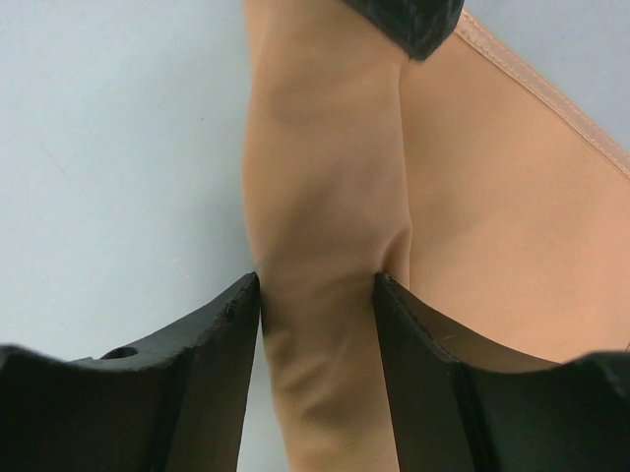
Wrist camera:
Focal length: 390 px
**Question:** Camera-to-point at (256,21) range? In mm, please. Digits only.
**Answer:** 126

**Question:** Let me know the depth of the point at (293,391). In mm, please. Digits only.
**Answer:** 145

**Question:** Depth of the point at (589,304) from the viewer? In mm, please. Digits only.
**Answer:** 170

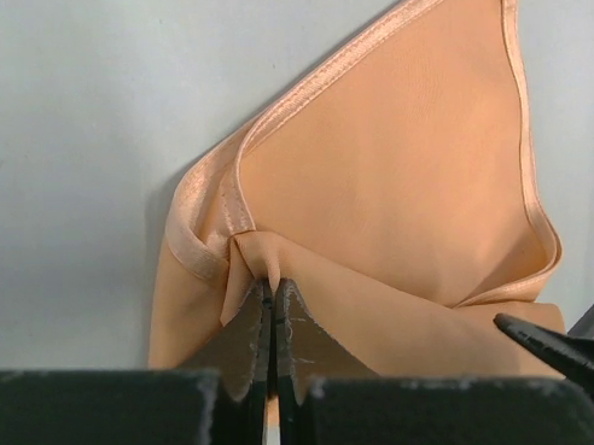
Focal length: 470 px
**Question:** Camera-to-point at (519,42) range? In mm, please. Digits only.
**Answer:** 235

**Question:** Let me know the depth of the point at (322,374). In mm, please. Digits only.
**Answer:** 77

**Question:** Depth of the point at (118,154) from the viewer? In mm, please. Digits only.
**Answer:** 118

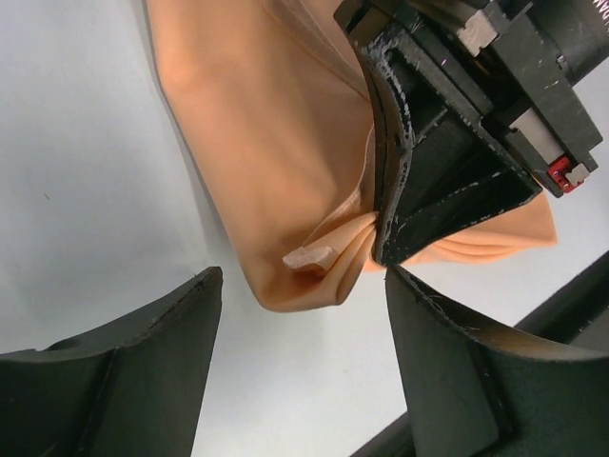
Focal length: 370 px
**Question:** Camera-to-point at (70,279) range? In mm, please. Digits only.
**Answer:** 123

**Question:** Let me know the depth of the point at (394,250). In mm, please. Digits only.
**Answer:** 164

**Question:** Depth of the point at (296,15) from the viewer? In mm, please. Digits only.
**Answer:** 156

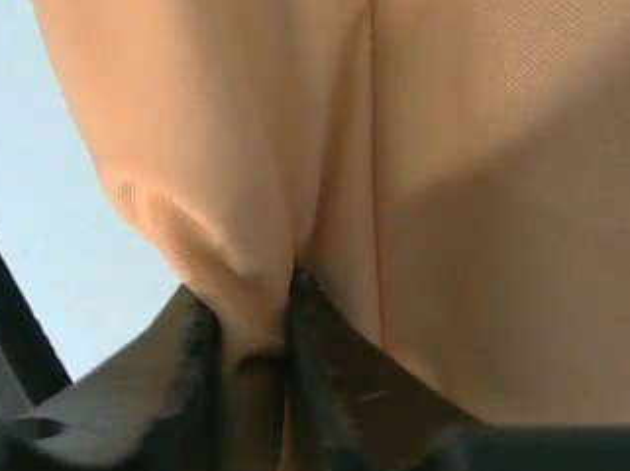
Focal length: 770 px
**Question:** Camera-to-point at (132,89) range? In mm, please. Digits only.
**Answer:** 109

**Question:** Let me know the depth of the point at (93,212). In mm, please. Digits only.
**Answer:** 210

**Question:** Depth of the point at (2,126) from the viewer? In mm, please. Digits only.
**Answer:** 227

